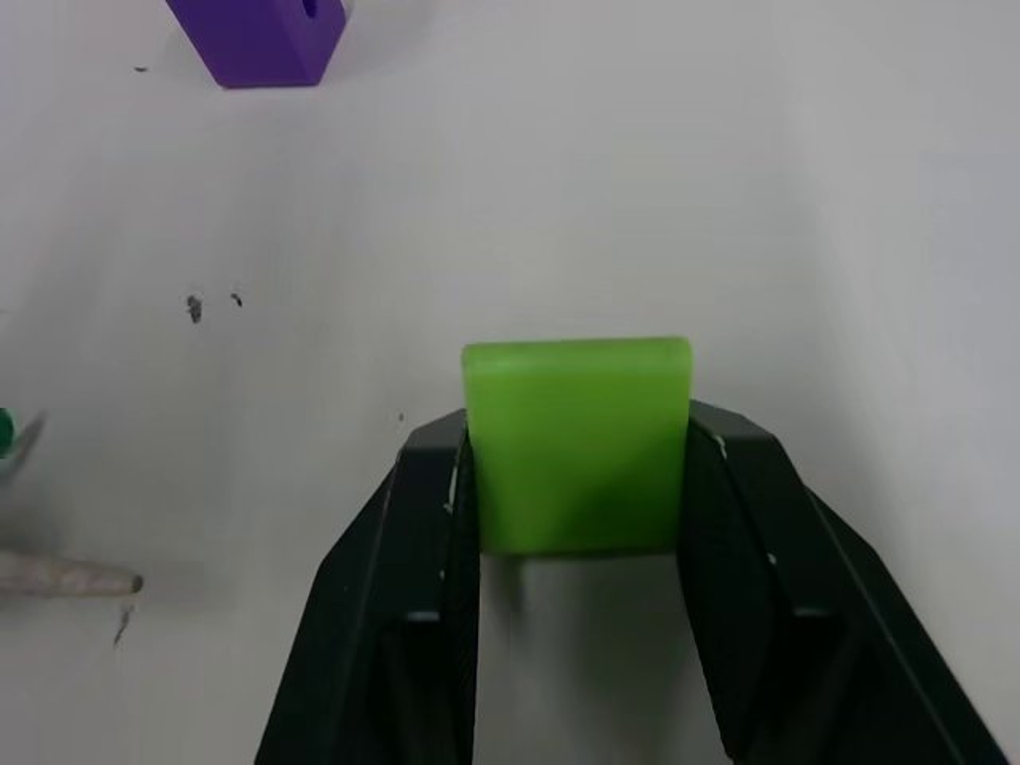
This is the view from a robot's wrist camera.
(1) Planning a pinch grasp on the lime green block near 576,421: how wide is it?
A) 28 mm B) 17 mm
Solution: A
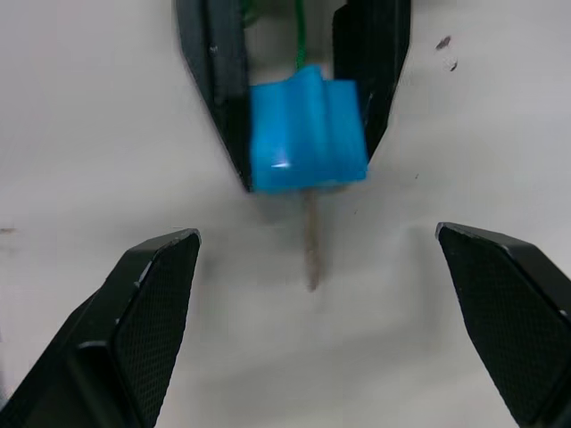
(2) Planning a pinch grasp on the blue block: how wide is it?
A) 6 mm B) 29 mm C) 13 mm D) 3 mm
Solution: B
